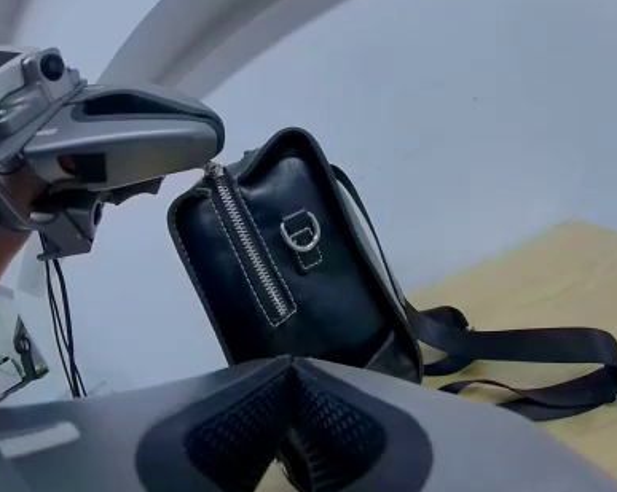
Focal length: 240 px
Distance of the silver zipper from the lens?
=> 128 millimeters
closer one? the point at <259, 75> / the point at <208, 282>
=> the point at <208, 282>
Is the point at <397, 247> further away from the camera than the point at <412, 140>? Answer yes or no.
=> yes
